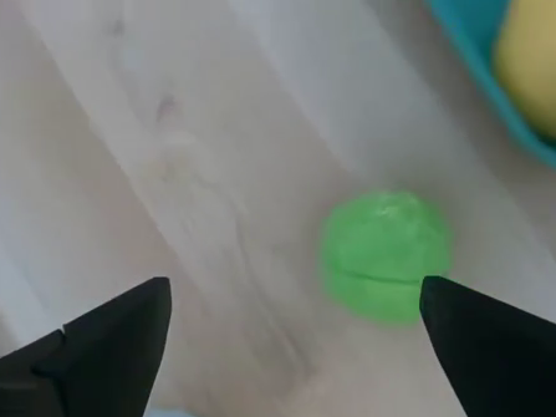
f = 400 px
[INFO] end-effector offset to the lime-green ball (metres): 0.031 right, 0.001 up and 0.028 forward
